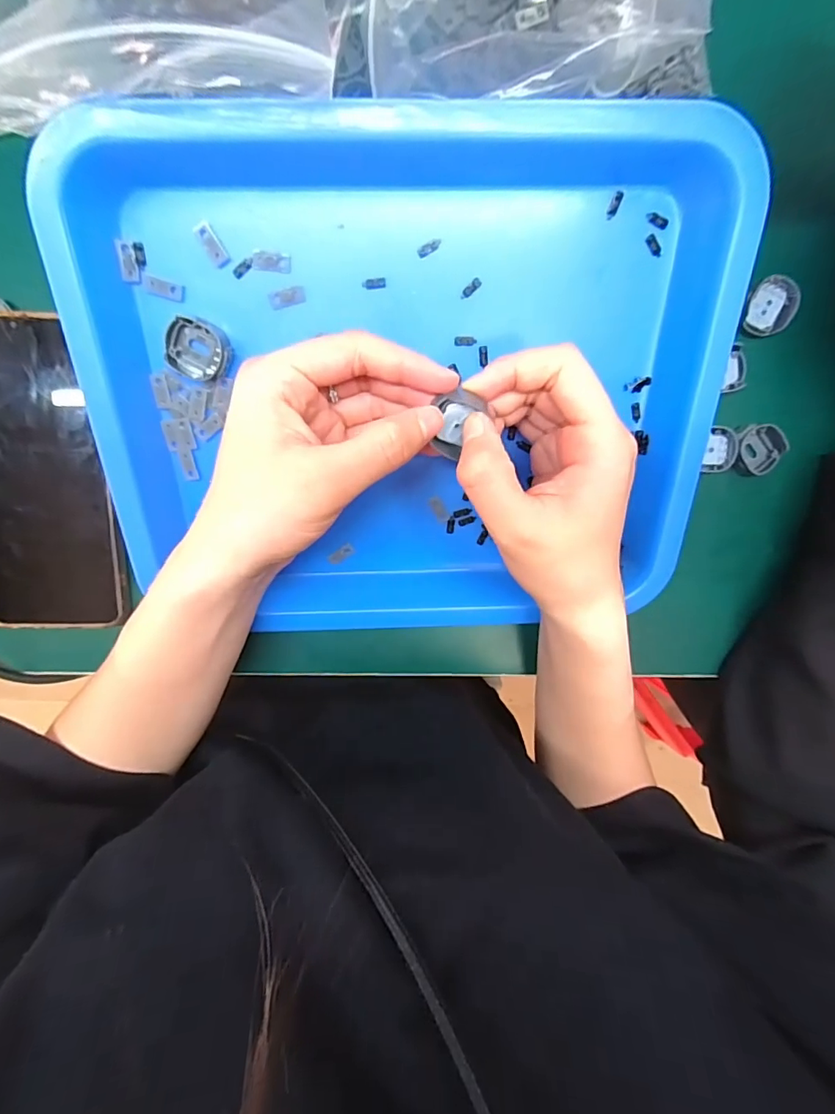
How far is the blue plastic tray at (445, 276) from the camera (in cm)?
23.9
